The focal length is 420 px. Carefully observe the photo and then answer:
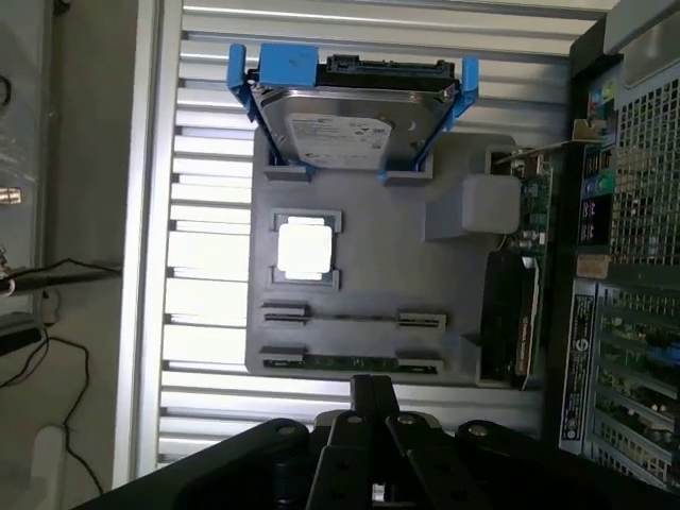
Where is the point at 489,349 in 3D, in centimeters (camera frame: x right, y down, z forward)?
(10.9, 6.5, 30.3)

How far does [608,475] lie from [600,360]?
0.285m

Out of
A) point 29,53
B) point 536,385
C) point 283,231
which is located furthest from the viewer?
point 29,53

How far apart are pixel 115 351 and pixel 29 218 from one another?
43.2cm

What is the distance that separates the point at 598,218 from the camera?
1.015ft

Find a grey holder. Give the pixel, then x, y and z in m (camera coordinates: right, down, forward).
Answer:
[425, 277], at (0.071, 0.015, 0.343)

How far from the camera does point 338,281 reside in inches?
13.19

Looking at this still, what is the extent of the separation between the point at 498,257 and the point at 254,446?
9.88 inches

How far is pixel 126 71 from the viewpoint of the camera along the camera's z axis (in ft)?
3.848

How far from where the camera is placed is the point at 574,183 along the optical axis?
334 mm

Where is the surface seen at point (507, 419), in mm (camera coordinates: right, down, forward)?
(143, 136, 354)

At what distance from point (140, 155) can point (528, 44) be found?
342 millimetres

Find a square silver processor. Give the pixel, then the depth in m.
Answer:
(306,250), 0.331 m

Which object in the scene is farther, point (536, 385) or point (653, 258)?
point (536, 385)

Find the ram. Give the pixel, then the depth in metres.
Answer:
(351, 362), 0.338 metres

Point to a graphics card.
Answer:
[510, 320]

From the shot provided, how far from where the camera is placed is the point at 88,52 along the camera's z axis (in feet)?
3.866

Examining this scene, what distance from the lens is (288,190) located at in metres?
0.344

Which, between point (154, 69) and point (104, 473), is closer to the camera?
point (154, 69)

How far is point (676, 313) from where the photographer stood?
0.255 meters

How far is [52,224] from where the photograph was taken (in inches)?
46.47
